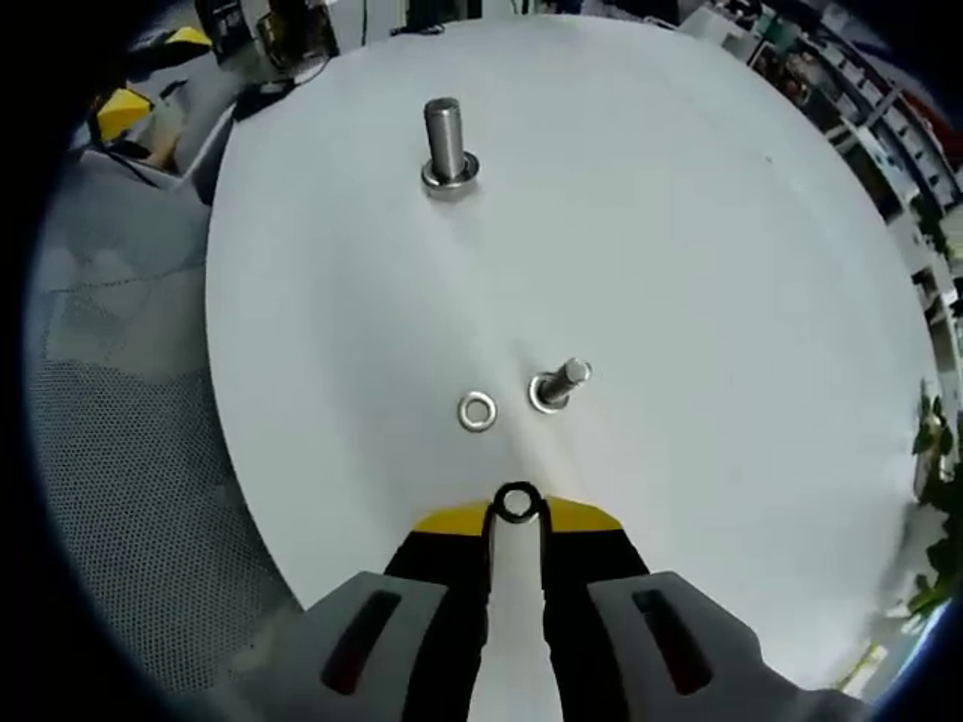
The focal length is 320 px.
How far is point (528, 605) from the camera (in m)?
0.13
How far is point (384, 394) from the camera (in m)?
0.15
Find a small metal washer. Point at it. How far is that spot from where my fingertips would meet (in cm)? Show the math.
Where the fingertips would meet: at (531, 490), depth ~ 12.8 cm
Small metal washer: at (473, 397), depth ~ 15.4 cm
Forward = object depth - fingertip depth = 15.4 - 12.8 = 2.6 cm
Right of the fingertips ~ -2.7 cm
Down from the fingertips ~ -3.7 cm
Distance = sqrt(forward**2 + right**2 + down**2) = sqrt(2.6**2 + (-2.7)**2 + (-3.7)**2) = 5.3 cm
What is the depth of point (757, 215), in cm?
19.8
